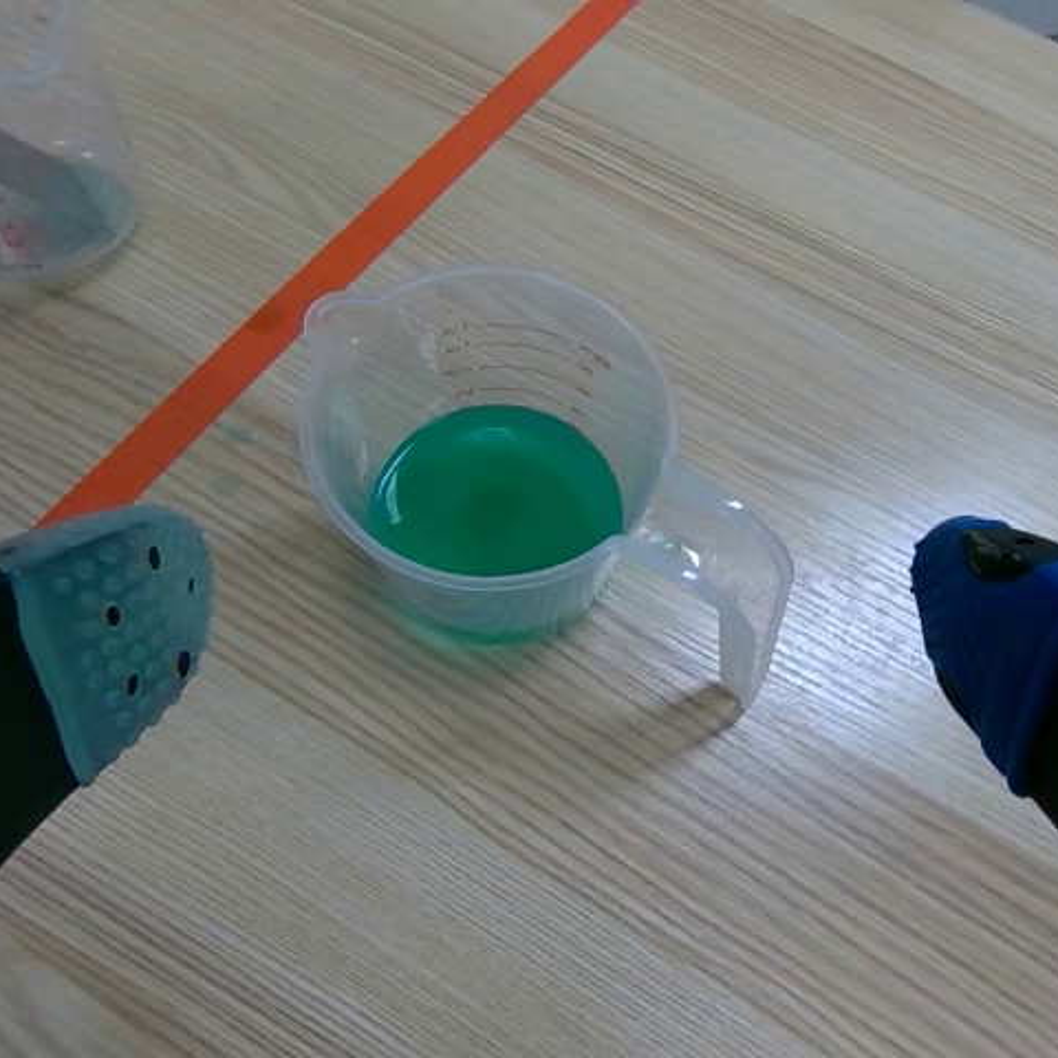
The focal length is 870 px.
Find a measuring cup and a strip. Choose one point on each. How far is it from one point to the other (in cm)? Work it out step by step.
Measuring cup: pixel (468, 336), depth ≈ 25.3 cm
Strip: pixel (210, 391), depth ≈ 30.9 cm
Offset in the image plane ≈ 10.5 cm
Depth offset = 30.9 - 25.3 = 5.6 cm
Straight-line distance = √(offset in the image plane² + depth offset²) = √(10.5² + 5.6²) = 11.9 cm
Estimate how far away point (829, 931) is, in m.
0.258
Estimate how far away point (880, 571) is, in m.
0.311
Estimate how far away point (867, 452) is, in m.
0.331
